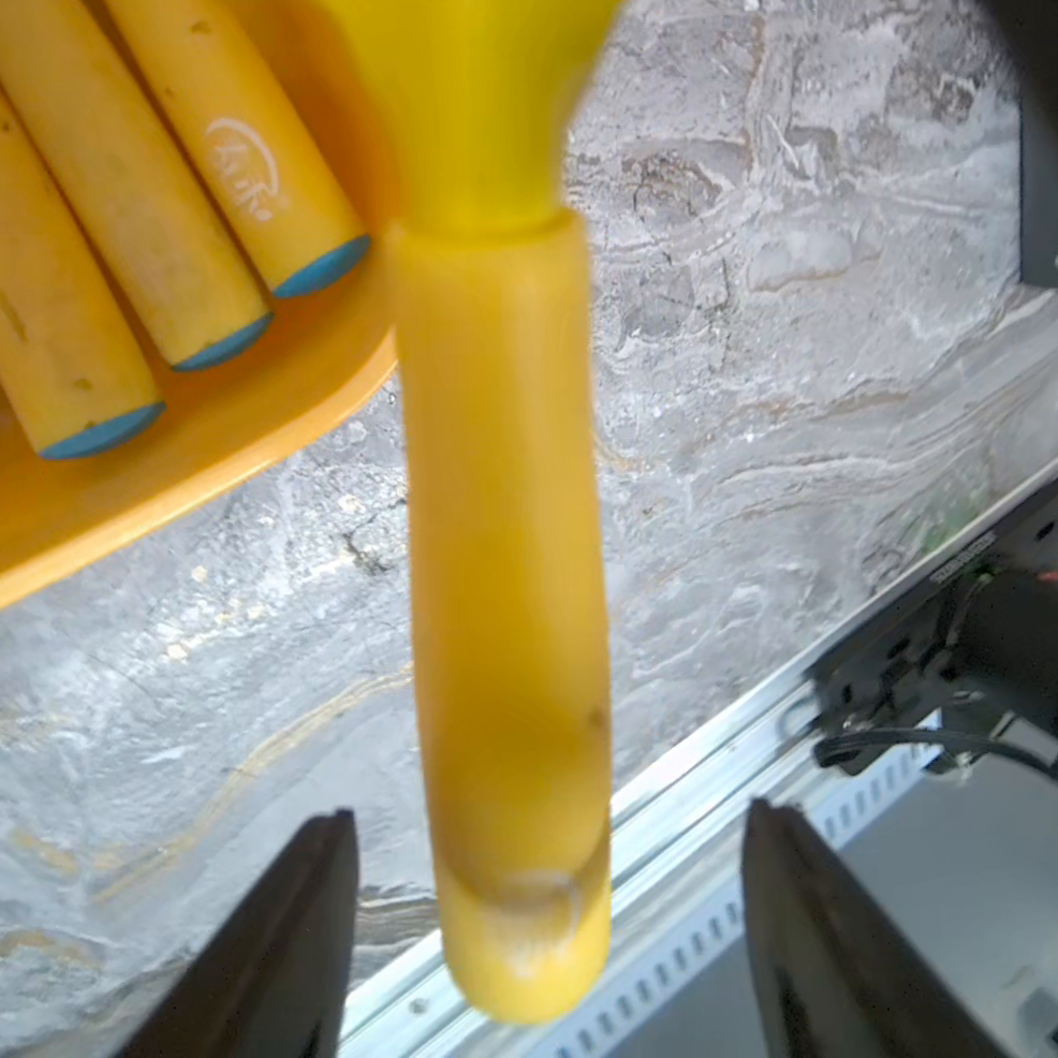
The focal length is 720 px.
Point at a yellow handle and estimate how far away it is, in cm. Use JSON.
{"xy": [157, 233], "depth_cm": 14.6}
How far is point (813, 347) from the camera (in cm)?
29.0
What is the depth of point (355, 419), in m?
0.216
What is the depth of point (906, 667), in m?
0.352
